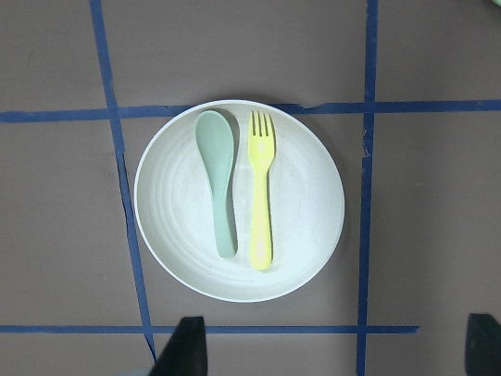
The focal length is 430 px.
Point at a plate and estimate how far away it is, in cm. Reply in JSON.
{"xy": [171, 187], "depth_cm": 42.5}
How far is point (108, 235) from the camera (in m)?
0.45
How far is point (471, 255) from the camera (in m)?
0.45
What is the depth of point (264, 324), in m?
0.48
